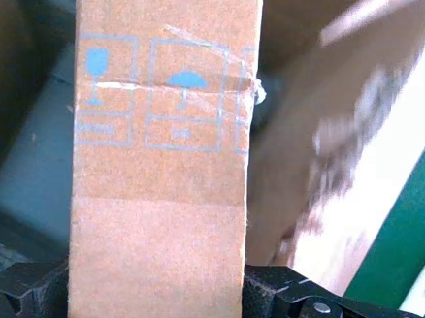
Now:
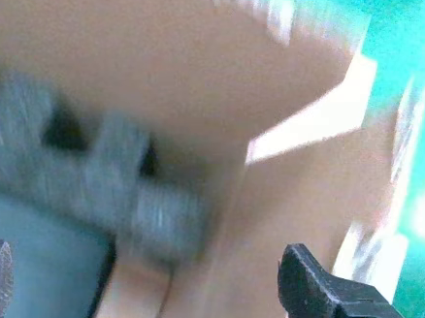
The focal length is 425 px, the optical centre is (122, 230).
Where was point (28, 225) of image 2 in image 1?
hidden
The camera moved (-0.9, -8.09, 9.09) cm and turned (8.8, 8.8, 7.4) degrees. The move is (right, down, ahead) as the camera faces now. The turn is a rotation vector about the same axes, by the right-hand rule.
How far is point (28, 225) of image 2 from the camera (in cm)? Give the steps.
In image 1: hidden, so can't triangulate
Depth by eye ~ 40.6 cm
